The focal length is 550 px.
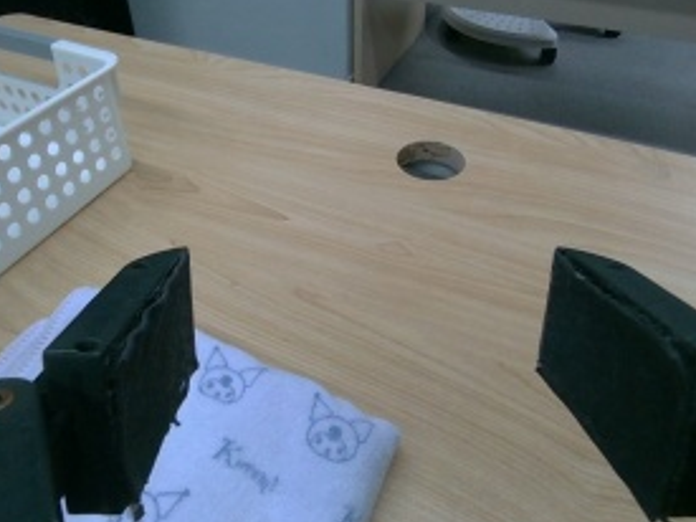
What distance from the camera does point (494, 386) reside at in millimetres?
270

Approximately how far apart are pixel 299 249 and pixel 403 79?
1.491 metres

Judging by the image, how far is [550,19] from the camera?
1.271 meters

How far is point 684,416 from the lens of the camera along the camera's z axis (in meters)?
0.069

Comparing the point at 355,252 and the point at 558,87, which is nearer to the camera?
the point at 355,252

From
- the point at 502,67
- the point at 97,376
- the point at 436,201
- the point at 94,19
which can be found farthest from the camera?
the point at 502,67

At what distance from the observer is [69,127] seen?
32.4 centimetres

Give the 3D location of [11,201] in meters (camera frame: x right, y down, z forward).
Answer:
(-0.193, -0.034, 0.304)

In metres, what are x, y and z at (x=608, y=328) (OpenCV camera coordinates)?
(0.038, 0.010, 0.083)

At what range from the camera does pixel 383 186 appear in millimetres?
381

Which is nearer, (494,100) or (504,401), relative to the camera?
(504,401)

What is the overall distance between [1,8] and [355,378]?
1317mm

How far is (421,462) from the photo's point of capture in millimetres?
243

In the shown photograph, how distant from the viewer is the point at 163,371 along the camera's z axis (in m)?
0.082

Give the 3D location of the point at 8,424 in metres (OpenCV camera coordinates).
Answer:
(-0.037, 0.018, 0.058)

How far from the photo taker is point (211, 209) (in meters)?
0.364

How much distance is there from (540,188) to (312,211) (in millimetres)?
156

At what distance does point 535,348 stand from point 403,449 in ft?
0.295

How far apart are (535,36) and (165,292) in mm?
1866

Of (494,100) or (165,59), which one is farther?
(494,100)

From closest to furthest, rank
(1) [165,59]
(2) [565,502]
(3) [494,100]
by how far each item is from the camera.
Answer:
(2) [565,502], (1) [165,59], (3) [494,100]

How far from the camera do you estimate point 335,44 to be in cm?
148.4

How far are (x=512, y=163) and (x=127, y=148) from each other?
0.903 ft
